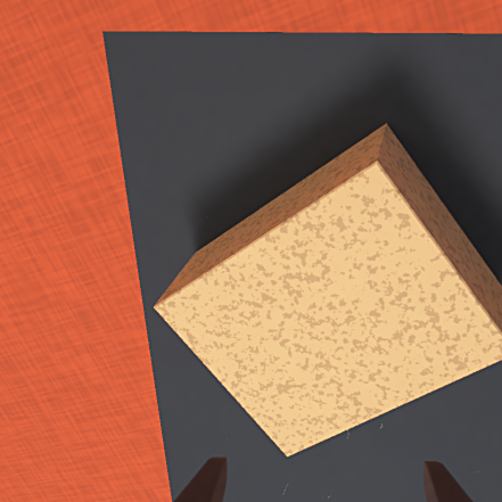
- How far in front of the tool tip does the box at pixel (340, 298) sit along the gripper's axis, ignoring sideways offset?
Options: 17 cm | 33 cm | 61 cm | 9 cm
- 17 cm
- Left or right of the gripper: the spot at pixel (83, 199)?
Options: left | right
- left
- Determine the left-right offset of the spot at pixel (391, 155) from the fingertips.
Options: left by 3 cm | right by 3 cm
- right by 3 cm
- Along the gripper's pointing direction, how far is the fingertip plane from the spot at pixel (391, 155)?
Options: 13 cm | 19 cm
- 19 cm
